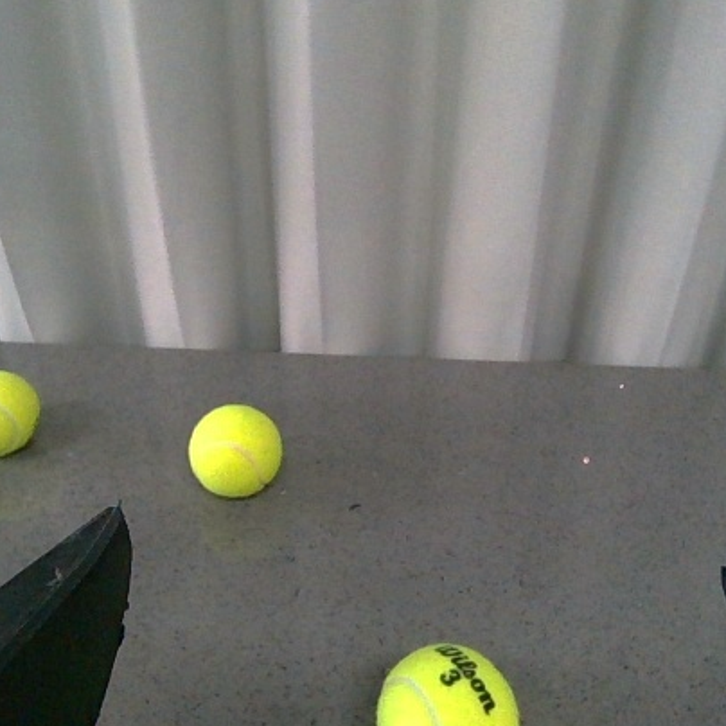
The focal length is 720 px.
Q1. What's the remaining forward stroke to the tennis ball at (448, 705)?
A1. 4.9 inches

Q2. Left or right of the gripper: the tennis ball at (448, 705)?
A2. right

